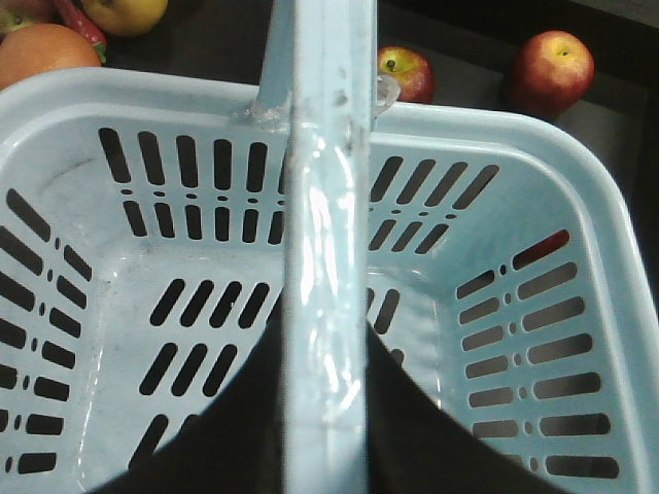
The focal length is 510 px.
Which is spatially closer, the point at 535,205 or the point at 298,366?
the point at 298,366

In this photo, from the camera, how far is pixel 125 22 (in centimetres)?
49.8

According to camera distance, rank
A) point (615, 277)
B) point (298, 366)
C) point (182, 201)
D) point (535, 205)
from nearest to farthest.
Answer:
1. point (298, 366)
2. point (615, 277)
3. point (535, 205)
4. point (182, 201)

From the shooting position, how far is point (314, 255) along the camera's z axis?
0.275 ft

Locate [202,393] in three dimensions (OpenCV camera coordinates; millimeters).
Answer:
(-68, 100, 310)

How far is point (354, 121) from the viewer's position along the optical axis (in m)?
0.092

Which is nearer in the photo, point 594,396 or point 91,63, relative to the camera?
point 594,396

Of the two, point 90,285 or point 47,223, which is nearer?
point 47,223

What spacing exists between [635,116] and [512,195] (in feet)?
1.232

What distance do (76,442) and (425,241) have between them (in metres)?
0.235

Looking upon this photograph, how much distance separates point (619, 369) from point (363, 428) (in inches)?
6.89

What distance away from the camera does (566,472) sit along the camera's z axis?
23.4cm

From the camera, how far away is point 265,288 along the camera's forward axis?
337 millimetres

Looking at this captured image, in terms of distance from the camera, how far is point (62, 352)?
28.4 cm

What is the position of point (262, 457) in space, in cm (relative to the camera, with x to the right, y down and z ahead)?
(-0.7, 3.0, 6.6)

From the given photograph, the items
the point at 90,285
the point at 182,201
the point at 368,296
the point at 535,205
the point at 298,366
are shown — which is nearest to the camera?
the point at 298,366

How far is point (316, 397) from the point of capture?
0.075 m

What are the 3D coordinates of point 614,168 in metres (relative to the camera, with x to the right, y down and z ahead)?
(0.295, -0.059, 0.507)

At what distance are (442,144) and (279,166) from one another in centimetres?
7.7

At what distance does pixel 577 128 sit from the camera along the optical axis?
0.529 metres

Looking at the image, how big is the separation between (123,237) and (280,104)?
0.165 meters

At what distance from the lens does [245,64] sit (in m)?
0.541

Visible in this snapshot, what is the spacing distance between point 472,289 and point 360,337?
26.4cm
